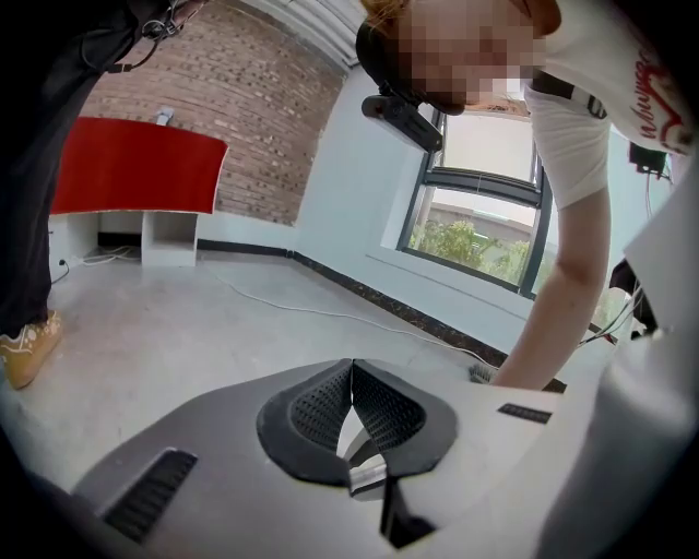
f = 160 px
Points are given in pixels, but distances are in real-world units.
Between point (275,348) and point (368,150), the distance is 1474 millimetres.
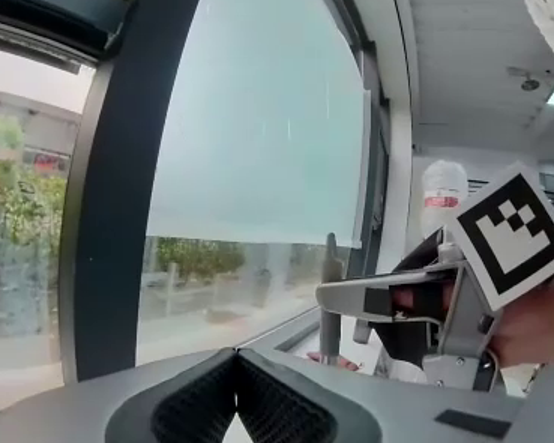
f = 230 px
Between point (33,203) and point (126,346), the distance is 217 millimetres.
